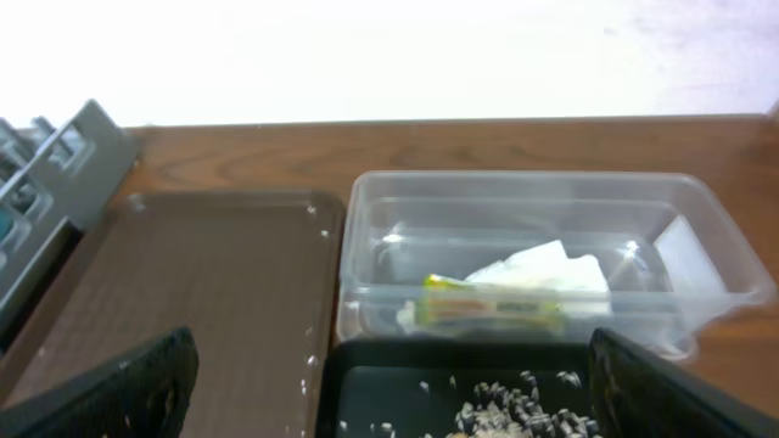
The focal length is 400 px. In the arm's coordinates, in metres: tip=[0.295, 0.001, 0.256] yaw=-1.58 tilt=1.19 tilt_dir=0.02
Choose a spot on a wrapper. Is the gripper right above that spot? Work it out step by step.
Wrapper: at (487, 304)
Spot straight below the gripper: below the picture
Gap right in the picture ≈ 0.068 m
Gap up in the picture ≈ 0.128 m
Picture right, in the arm's axes = (cos(yaw), sin(yaw)) = (cos(-1.58), sin(-1.58)) = (-0.009, -1.000)
Picture up, in the arm's axes = (-sin(yaw), cos(yaw)) = (1.000, -0.009)
Move = gap right × picture right + gap up × picture up = 0.068 × (-0.009, -1.000) + 0.128 × (1.000, -0.009) = (0.127, -0.069) m
Goal = tip + move = (0.295, 0.001) + (0.127, -0.069) = (0.422, -0.068) m
Distance to move = √(0.127² + (-0.069)²) = 0.145 m
Lined up (within 0.02 m)? 0.145 ≥ 0.02, so no
